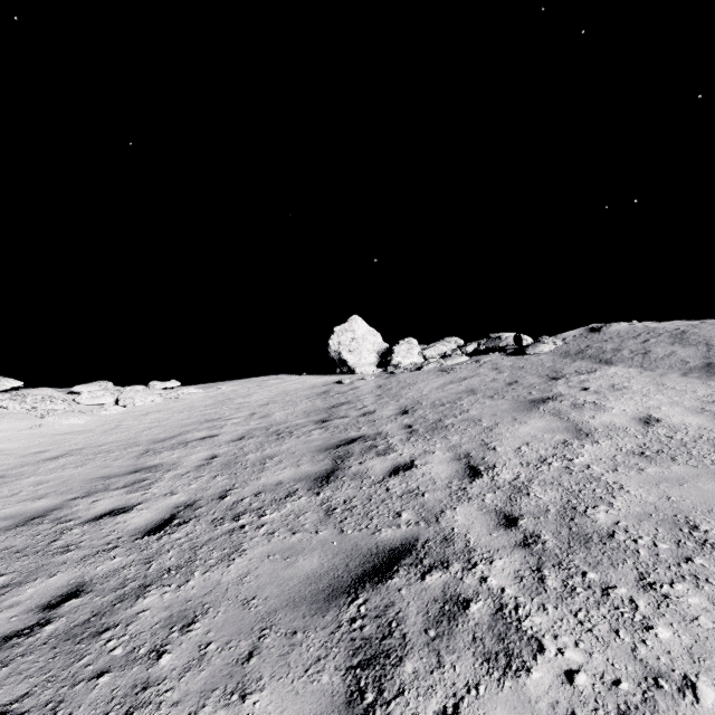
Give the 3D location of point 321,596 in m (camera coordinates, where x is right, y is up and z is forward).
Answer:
(-0.28, -1.83, 2.74)

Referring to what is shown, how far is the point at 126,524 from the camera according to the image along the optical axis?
4.62 m

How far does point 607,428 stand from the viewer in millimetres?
5727

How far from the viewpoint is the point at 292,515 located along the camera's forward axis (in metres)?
4.35

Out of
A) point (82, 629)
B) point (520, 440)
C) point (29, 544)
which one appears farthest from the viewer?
point (520, 440)

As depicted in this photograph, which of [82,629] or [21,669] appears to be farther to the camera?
[82,629]

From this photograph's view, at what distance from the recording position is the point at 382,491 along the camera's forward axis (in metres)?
4.70

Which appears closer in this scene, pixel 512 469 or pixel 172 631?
pixel 172 631

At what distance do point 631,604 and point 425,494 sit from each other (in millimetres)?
2324

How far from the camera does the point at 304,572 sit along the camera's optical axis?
3.09m

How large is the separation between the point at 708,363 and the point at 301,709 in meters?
10.8

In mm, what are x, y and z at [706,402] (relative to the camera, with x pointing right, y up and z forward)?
(6100, -791, 6246)

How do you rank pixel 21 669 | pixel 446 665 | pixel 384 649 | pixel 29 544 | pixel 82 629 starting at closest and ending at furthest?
pixel 446 665
pixel 384 649
pixel 21 669
pixel 82 629
pixel 29 544

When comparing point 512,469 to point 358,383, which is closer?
point 512,469

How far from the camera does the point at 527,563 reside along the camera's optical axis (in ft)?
9.31

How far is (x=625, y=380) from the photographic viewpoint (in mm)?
8344

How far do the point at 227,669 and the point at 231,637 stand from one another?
28cm

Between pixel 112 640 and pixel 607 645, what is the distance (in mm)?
3247

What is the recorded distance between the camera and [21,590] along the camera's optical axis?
10.9 ft

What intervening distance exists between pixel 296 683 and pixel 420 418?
21.3 ft

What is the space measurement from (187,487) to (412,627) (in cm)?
464

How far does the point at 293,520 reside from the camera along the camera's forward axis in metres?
4.21

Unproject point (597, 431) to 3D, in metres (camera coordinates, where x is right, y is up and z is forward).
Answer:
(3.79, -1.17, 5.65)
